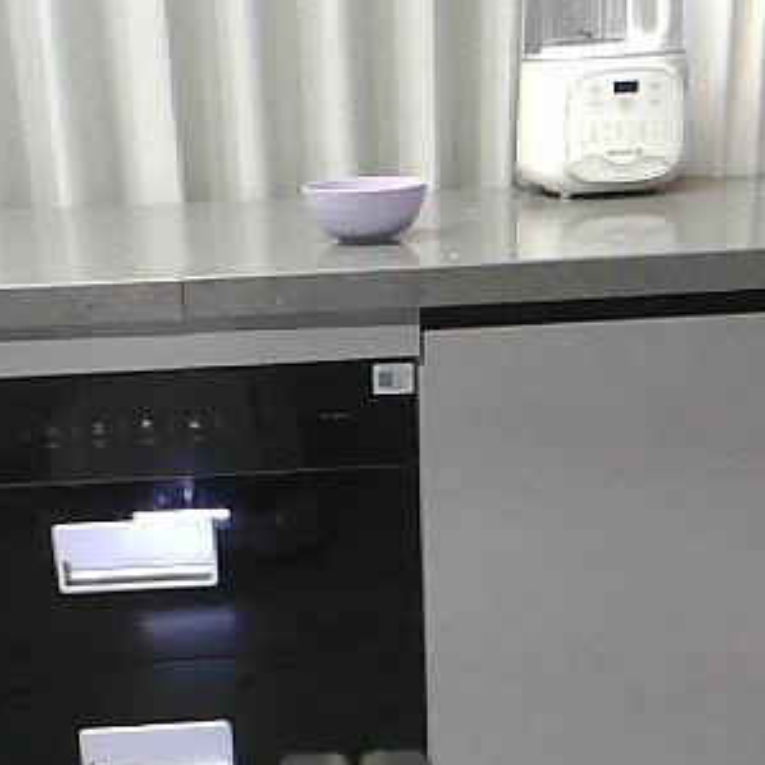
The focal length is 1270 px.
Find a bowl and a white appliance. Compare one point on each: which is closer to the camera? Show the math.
Bowl: pixel (372, 205), depth ≈ 129.4 cm
White appliance: pixel (605, 65), depth ≈ 153.7 cm
Compare the depths: 129.4 < 153.7
Closer to the camera: bowl
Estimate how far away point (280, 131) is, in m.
1.77
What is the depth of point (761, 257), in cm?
119.6
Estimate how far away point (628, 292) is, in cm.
120.5
